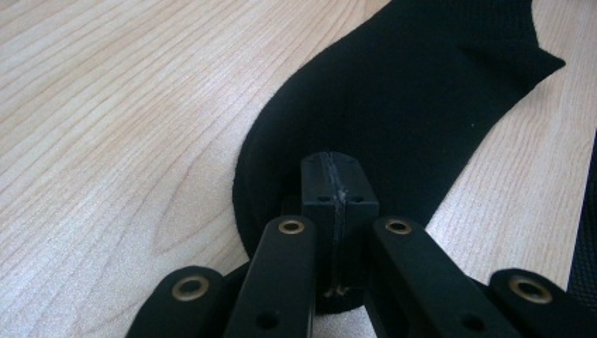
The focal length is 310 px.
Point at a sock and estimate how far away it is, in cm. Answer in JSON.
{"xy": [396, 100], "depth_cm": 14.0}
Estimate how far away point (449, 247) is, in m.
0.112
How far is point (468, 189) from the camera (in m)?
0.125
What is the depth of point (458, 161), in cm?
13.0
